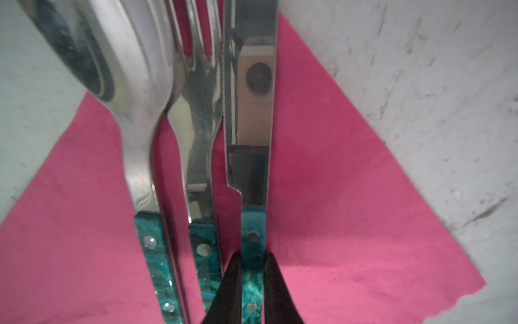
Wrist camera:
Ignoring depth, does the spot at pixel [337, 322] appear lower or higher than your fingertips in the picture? lower
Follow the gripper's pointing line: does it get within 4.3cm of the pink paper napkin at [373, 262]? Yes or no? no
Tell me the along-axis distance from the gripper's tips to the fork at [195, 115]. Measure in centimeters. 0.6cm
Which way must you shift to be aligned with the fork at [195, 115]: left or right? left
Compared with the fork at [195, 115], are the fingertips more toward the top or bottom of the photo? bottom
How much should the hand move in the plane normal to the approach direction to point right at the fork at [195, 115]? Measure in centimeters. left: 2.1cm, then up: 7.1cm
